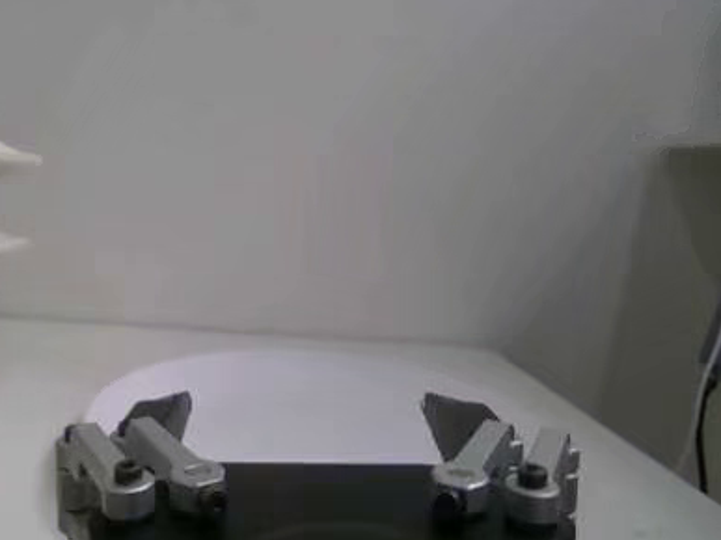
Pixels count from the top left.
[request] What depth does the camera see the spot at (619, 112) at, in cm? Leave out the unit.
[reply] 79.8
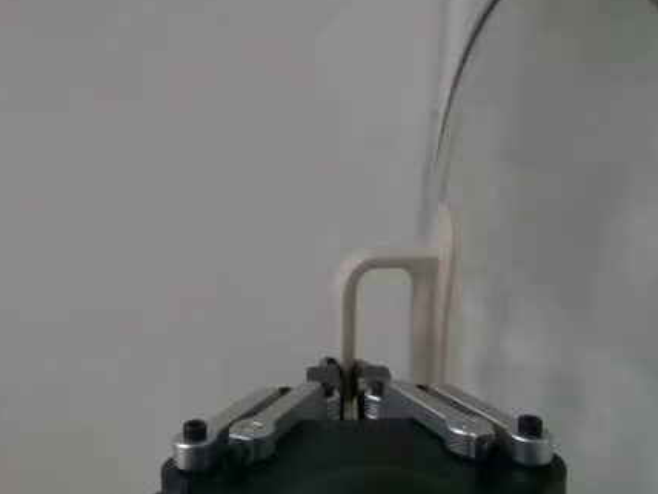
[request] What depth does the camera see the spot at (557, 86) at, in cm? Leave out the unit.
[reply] 28.7
